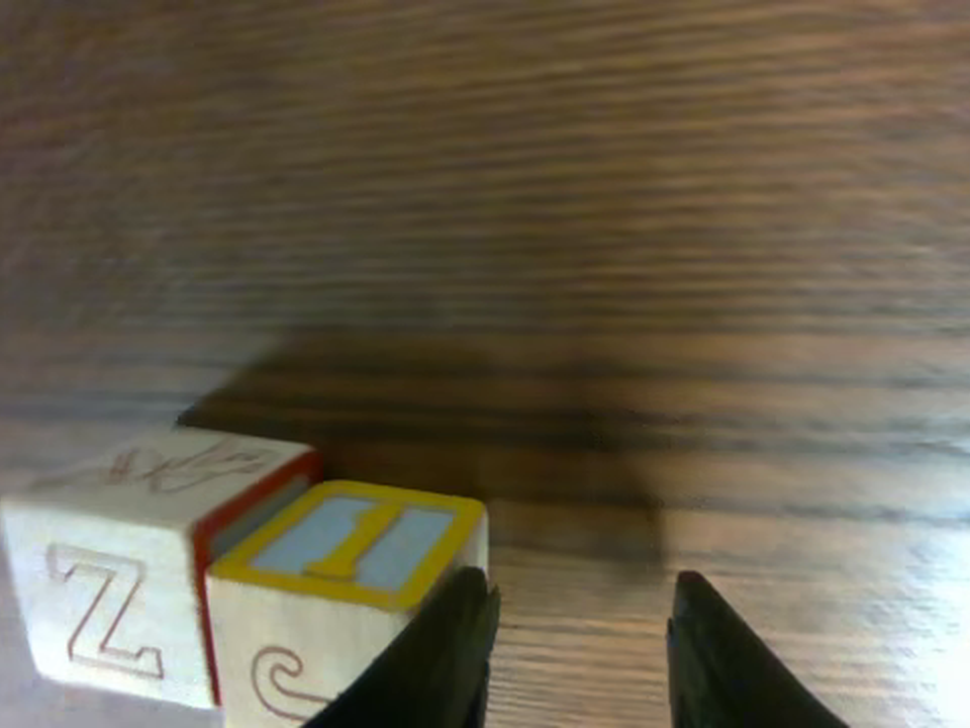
Which direction, right or left, would a camera pan that heads away from the tan cube at (118,528)?
A: right
B: left
Answer: A
Which way should I slide the picture under the crop box to centre the yellow-marked end block at (320,587), right or left?
A: right
B: left
Answer: A
If the tan cube at (118,528) stays put and the yellow-marked end block at (320,587) is nudged so they touch, which way is the yellow-marked end block at (320,587) nudged, left or right, as the camera sees it?
A: right
B: left
Answer: B
